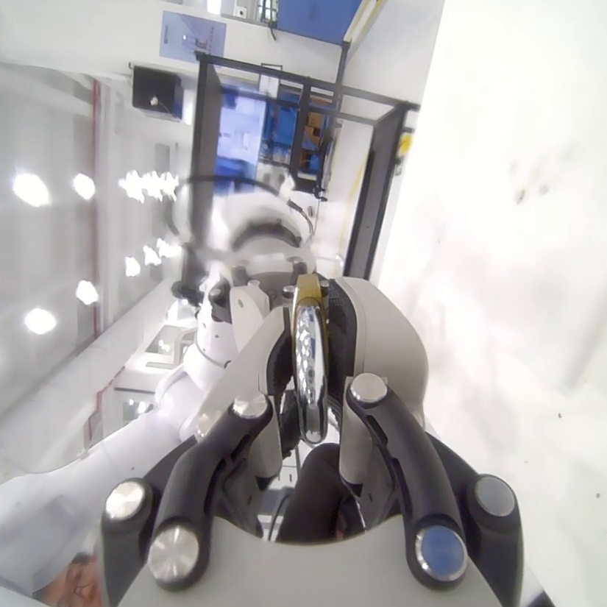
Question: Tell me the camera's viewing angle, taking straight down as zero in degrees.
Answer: approx. 83 deg

